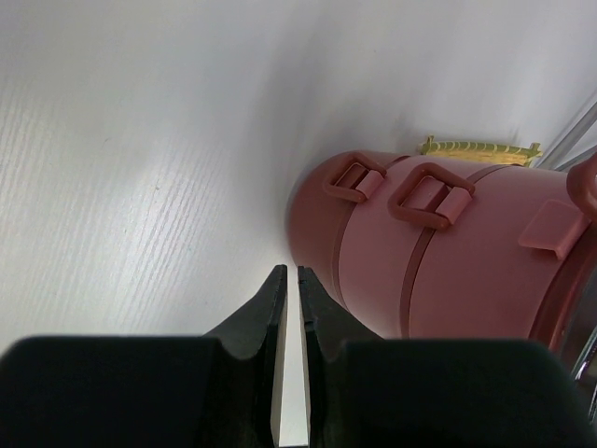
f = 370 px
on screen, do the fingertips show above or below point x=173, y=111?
Below.
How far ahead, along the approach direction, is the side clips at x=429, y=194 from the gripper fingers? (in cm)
6 centimeters.
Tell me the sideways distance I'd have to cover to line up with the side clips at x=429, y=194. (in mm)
71 millimeters right.
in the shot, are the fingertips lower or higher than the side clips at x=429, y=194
Lower.
